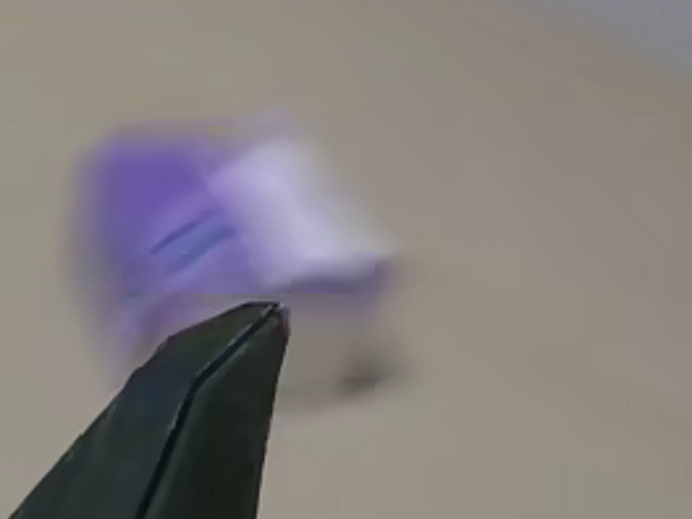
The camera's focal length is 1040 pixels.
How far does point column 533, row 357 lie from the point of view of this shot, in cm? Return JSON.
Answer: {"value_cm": 51.5}
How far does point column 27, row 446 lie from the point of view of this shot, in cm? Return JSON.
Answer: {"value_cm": 37.7}
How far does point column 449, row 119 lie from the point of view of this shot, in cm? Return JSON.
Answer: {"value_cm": 77.4}
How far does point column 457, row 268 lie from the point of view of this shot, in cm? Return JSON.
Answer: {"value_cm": 57.5}
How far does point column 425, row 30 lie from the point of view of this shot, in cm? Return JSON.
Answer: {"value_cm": 96.1}
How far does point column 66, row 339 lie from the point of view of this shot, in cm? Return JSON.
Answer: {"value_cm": 43.5}
